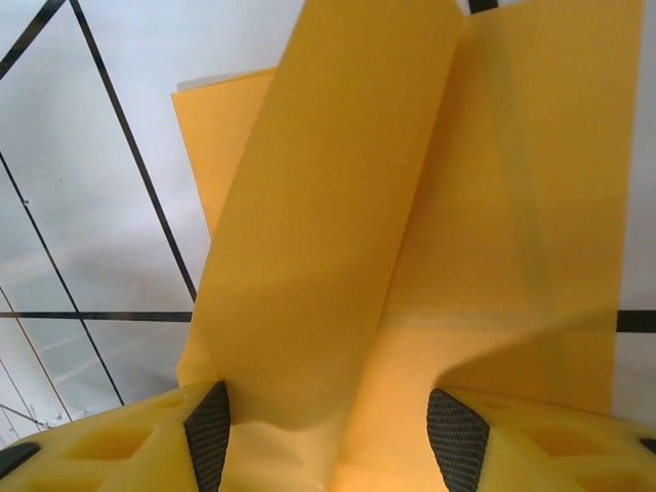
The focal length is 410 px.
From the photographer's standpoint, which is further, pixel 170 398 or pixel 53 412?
pixel 53 412

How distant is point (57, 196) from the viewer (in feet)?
0.513

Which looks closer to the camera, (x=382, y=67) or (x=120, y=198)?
(x=382, y=67)

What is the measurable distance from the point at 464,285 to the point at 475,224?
0.040 ft

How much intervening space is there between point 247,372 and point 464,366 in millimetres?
49

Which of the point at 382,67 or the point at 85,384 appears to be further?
the point at 85,384

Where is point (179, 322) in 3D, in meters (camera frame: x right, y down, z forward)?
(-0.051, 0.025, 0.140)

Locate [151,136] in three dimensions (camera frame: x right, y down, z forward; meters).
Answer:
(-0.049, -0.031, 0.111)

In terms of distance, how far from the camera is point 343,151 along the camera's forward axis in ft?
0.235

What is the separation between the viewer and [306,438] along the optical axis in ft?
0.326

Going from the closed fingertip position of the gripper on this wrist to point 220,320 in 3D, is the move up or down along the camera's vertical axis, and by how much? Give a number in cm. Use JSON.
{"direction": "up", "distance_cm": 1.8}

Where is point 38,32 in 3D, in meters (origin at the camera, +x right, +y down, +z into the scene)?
(-0.088, -0.066, 0.122)

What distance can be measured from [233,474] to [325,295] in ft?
0.230

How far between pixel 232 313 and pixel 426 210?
0.049 m

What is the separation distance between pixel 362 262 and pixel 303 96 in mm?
32

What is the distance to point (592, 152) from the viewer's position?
57 millimetres

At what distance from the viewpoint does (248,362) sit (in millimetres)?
95

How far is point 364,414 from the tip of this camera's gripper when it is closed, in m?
0.016

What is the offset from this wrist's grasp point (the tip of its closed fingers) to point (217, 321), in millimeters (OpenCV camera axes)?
(-28, -18, 1)

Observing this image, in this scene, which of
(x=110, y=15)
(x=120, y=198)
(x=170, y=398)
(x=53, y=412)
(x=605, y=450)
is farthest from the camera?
(x=53, y=412)

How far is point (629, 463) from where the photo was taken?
5.6 cm

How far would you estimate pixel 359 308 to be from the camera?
0.083 m

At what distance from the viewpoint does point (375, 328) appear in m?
0.090

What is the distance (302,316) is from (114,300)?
0.112 metres

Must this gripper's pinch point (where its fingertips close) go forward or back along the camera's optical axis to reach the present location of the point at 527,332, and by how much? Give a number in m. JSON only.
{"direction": "back", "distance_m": 0.020}

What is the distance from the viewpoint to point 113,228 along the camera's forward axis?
142 mm

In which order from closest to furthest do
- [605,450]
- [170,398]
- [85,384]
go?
[605,450]
[170,398]
[85,384]
